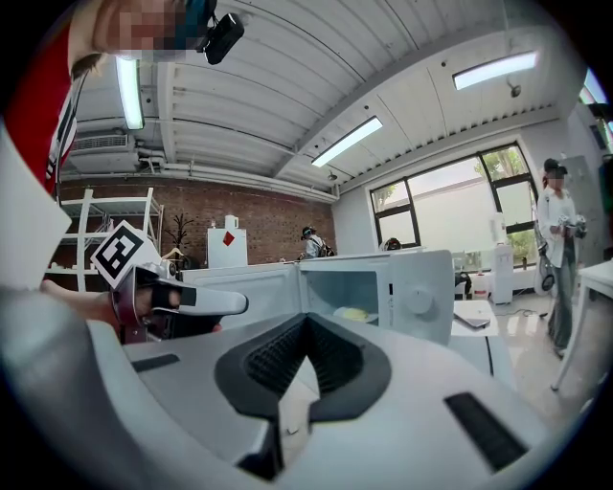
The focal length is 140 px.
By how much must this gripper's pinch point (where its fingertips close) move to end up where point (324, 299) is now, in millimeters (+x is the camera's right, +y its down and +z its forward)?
(73, 152, 405)

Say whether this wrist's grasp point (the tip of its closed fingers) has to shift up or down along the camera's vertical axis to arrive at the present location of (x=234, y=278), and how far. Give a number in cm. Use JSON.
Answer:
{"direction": "down", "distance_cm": 4.1}

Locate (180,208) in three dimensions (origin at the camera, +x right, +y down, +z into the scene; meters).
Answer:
(-1.949, -0.552, 1.795)

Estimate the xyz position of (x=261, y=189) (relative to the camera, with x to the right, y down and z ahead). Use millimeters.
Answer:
(-893, -1081, 2685)

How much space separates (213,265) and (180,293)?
173.2 centimetres

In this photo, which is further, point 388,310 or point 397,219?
point 397,219

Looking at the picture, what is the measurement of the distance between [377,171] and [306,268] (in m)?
3.141

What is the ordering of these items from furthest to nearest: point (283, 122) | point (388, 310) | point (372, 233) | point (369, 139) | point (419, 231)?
point (372, 233)
point (419, 231)
point (369, 139)
point (283, 122)
point (388, 310)

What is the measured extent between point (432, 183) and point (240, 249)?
11.280 feet

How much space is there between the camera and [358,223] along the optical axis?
10.633 ft

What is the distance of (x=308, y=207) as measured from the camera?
11.159ft

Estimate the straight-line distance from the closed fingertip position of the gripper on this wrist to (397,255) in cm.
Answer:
18.0

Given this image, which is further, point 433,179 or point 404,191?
point 404,191

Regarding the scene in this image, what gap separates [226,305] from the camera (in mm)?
139

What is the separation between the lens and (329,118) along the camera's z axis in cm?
142.0

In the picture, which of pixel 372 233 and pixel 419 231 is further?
pixel 372 233

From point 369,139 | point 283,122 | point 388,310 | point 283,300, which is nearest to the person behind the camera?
point 388,310

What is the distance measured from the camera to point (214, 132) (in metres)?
1.495

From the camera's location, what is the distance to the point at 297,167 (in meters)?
2.631

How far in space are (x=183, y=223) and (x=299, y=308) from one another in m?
2.362

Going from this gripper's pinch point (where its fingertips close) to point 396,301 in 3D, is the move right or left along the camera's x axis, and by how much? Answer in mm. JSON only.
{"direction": "right", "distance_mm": 150}

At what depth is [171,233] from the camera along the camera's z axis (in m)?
1.587

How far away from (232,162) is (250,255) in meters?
1.693

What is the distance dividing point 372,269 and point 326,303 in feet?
1.025

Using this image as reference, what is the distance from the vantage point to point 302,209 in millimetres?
3269

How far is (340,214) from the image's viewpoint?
143.70 inches

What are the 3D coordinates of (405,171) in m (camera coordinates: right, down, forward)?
(1.954, -1.416, 2.344)
